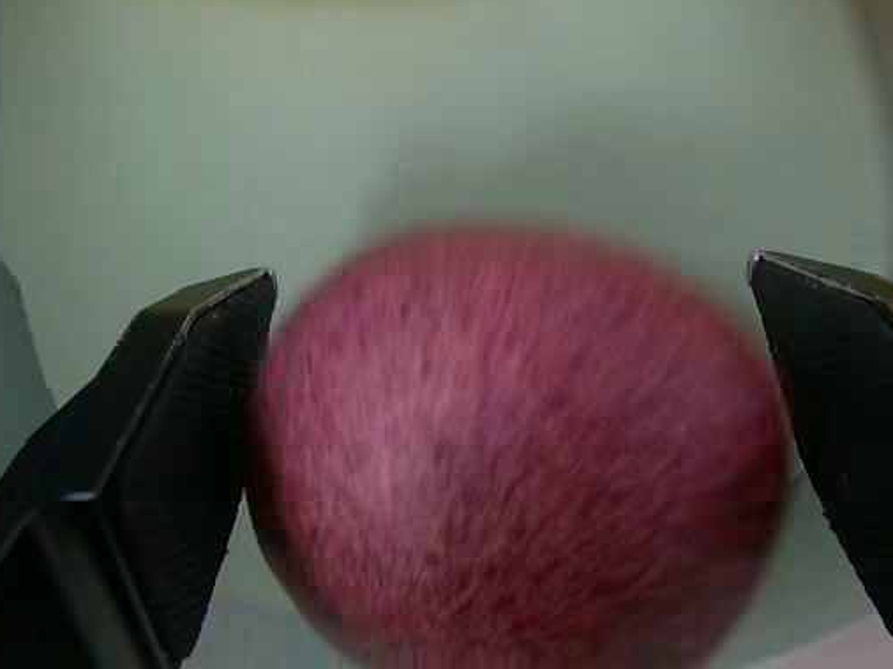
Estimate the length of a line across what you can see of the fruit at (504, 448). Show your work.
Physical size ≈ 5.9 cm
Edge pixels: (258, 448), (789, 448)
Size in the image = 789 − 258 = 531 px
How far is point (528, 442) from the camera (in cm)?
7.0
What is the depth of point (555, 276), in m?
0.082
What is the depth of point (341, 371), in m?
0.078
